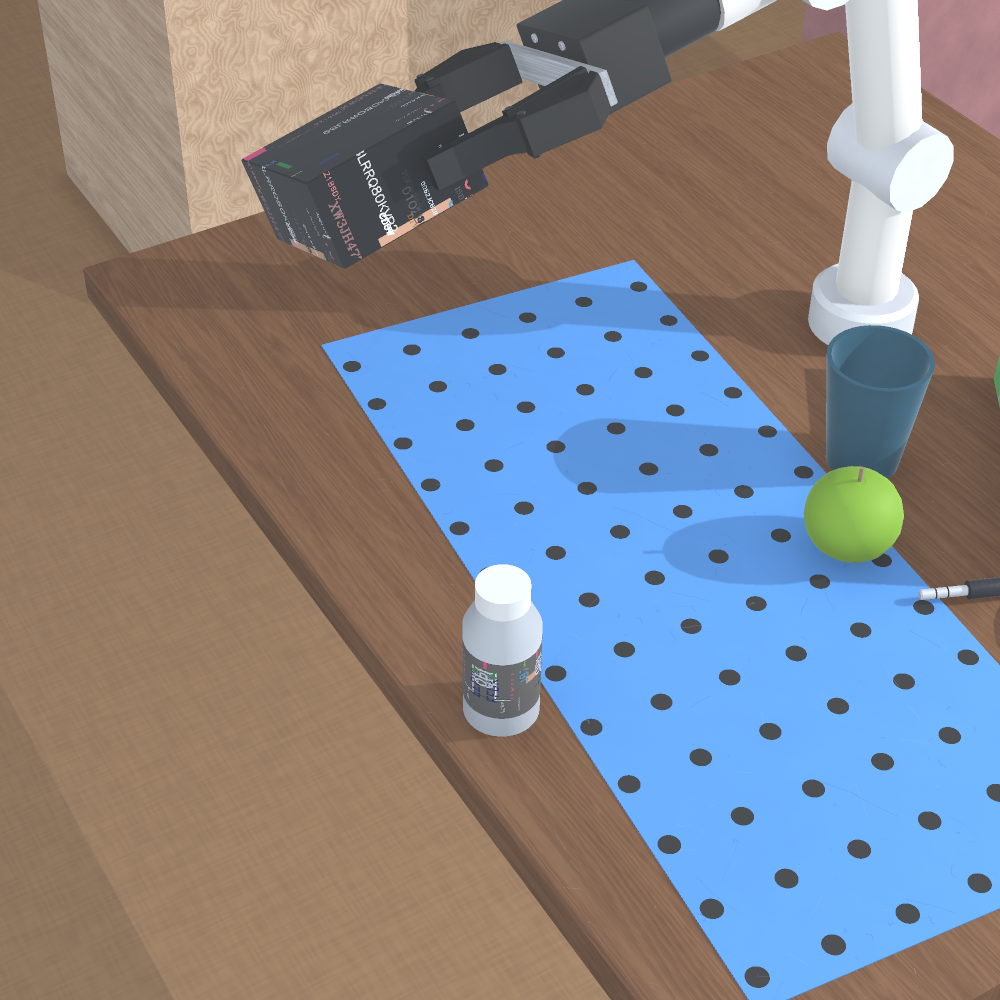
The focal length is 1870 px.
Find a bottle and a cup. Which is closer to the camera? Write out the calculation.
Bottle: pixel (502, 653), depth ≈ 99.7 cm
Cup: pixel (869, 411), depth ≈ 115.2 cm
Comparison: 99.7 < 115.2
Answer: bottle
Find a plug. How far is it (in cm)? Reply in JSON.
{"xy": [966, 590], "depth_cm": 111.8}
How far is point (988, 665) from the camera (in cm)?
108.4
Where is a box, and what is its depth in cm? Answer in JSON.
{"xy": [359, 174], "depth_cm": 93.1}
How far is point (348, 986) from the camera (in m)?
1.85
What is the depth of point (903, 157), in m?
1.19
